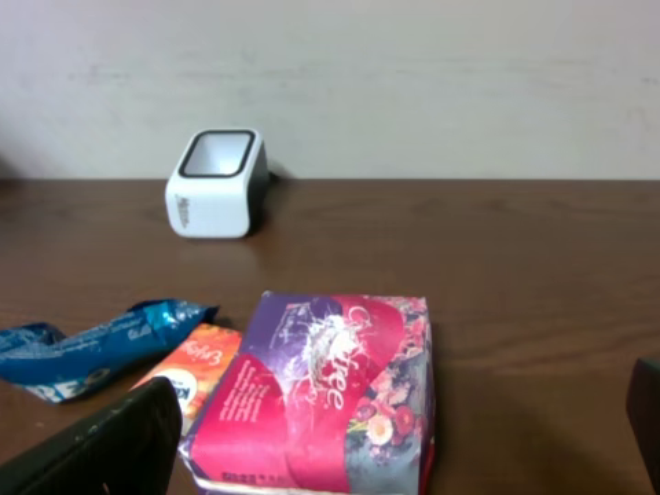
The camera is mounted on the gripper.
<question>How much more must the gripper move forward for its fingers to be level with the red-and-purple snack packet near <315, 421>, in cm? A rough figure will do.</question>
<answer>9 cm</answer>
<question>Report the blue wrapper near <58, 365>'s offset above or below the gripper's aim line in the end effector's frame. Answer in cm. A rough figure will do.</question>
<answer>Down by 11 cm</answer>
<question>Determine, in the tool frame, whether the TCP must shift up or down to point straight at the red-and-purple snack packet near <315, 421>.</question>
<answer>Down</answer>
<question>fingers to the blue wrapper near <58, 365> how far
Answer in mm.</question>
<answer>276 mm</answer>
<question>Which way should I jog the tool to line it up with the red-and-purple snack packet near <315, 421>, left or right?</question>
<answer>Left</answer>
